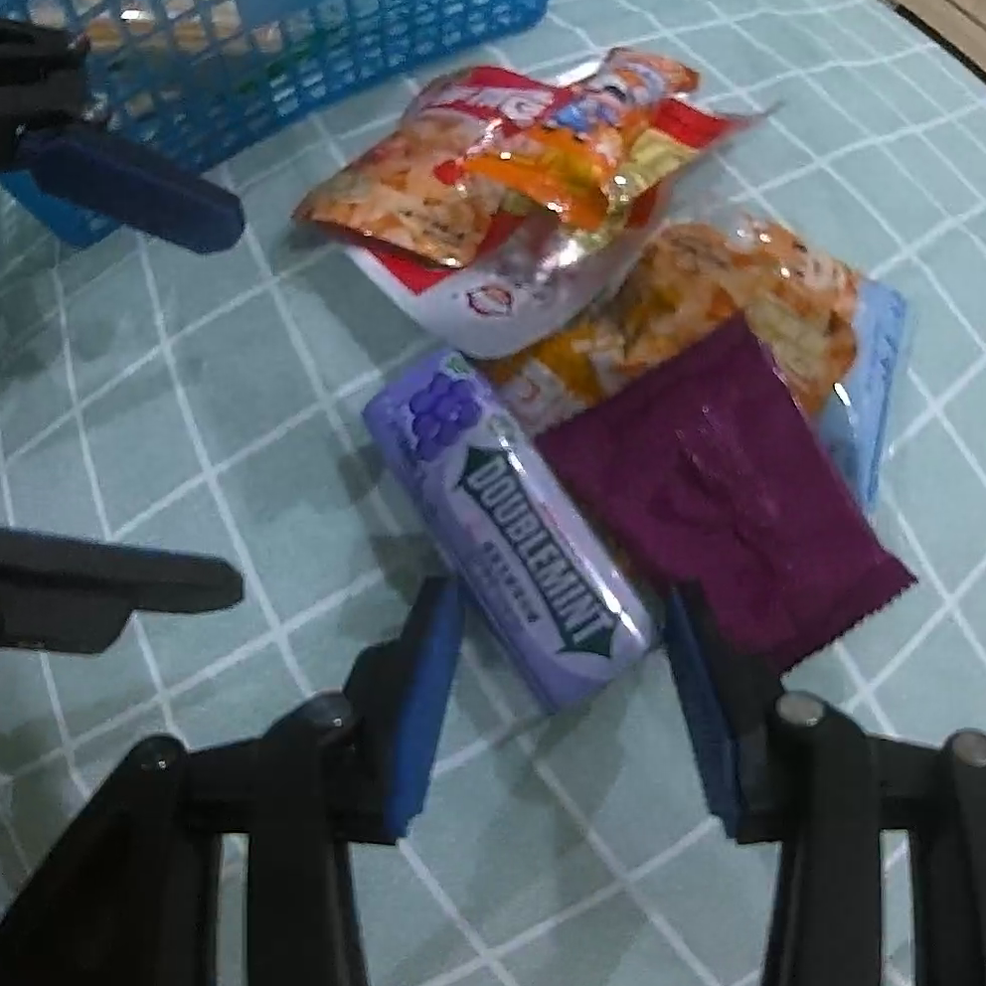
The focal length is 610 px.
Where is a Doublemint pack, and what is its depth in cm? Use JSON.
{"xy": [530, 549], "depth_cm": 11.1}
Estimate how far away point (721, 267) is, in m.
0.129
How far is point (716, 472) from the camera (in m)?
0.118
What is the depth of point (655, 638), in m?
0.108
